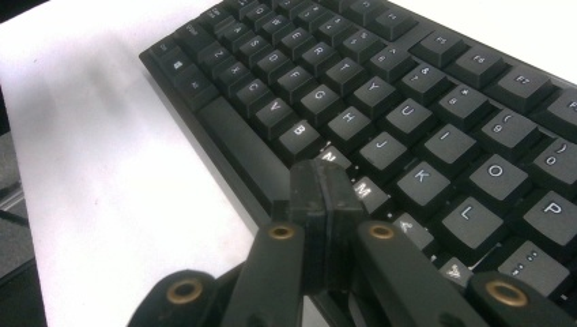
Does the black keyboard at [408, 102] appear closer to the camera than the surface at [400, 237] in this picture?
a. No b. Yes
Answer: a
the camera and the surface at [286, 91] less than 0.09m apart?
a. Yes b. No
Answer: b
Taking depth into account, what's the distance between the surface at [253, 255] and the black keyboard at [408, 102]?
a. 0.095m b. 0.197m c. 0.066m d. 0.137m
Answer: a
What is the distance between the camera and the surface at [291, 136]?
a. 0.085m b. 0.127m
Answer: b
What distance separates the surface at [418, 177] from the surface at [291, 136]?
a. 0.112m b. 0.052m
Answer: b
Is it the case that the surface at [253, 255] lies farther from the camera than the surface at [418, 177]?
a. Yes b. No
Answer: b
